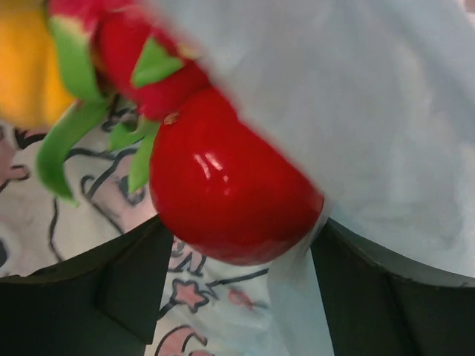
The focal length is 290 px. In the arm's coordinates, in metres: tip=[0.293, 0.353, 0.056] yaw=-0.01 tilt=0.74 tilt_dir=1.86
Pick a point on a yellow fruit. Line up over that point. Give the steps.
Yellow fruit: at (35, 98)
Going straight down, the gripper lands at: (240, 217)
Gap right in the picture: about -0.101 m
Gap up in the picture: about 0.060 m
Picture right, in the arm's axes = (cos(yaw), sin(yaw)) = (cos(-0.01), sin(-0.01)) = (1.000, -0.010)
Picture up, in the arm's axes = (-sin(yaw), cos(yaw)) = (0.010, 1.000)
Move = gap right * picture right + gap up * picture up = -0.101 * (1.000, -0.010) + 0.060 * (0.010, 1.000) = (-0.100, 0.061) m
Target = tip + move = (0.293, 0.353) + (-0.100, 0.061) = (0.193, 0.414) m
Distance to move = sqrt((-0.100)^2 + 0.061^2) = 0.117 m
Lined up before moving (within 0.02 m)? 0.117 >= 0.02, so no
